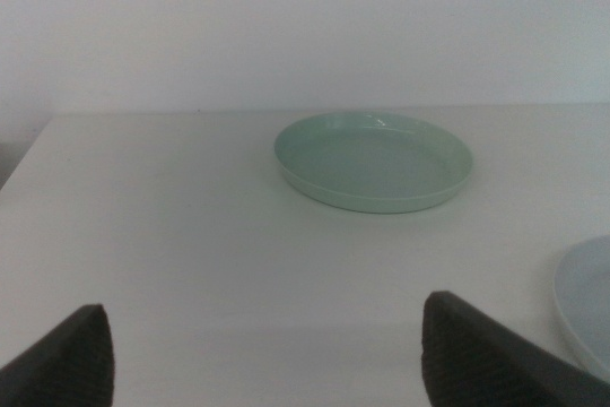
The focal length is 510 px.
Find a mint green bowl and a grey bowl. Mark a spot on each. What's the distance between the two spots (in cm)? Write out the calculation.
Mint green bowl: pixel (374, 159), depth ≈ 51.3 cm
Grey bowl: pixel (589, 299), depth ≈ 33.7 cm
Difference in the image plane ≈ 14.8 cm
Depth difference = 51.3 - 33.7 = 17.6 cm
Distance = √(difference in the image plane² + depth difference²) = √(14.8² + 17.6²) = 23.0 cm
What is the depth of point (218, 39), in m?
0.583
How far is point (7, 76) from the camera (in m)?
0.598
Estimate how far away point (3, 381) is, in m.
0.083
